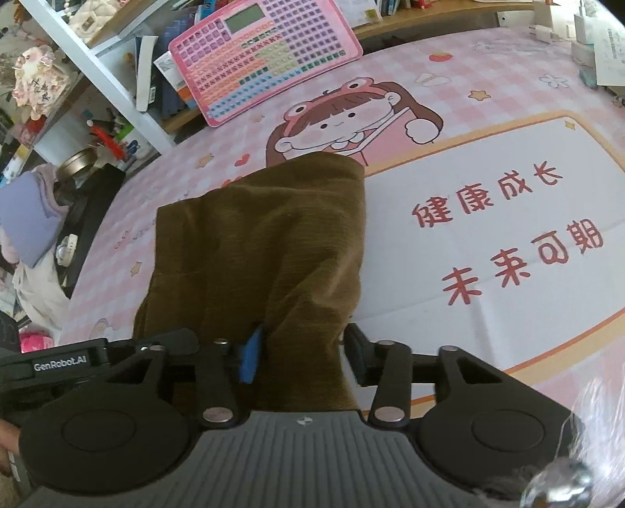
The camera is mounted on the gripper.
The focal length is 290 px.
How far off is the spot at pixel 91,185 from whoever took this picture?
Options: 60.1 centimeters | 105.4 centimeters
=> 60.1 centimeters
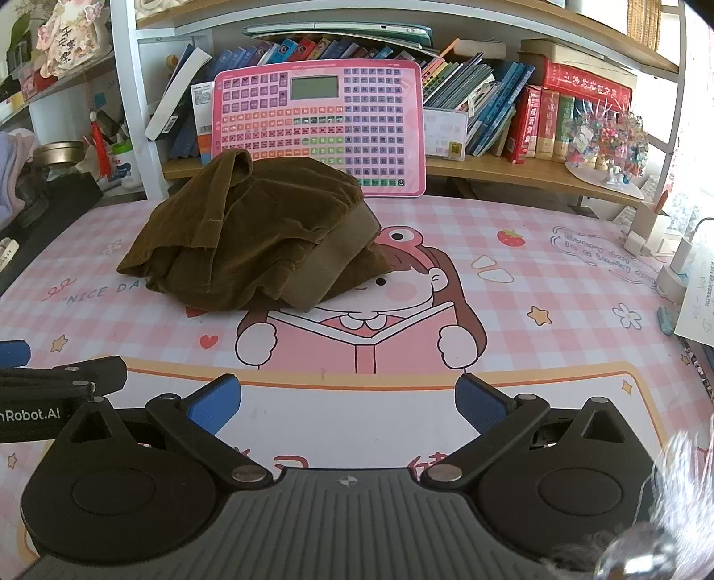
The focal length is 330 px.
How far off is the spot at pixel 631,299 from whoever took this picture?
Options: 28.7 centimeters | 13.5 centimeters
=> 28.7 centimeters
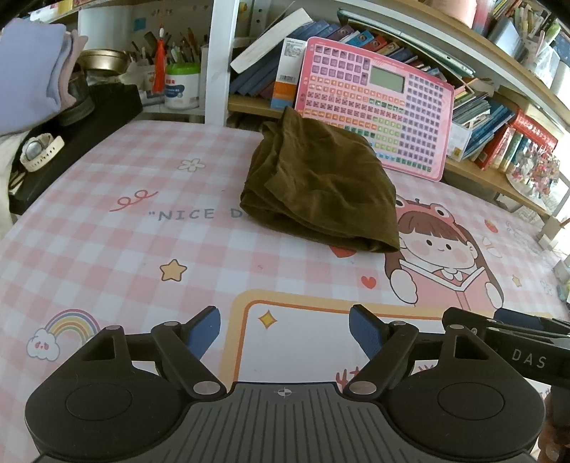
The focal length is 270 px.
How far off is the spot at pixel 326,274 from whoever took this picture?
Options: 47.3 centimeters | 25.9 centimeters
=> 25.9 centimeters
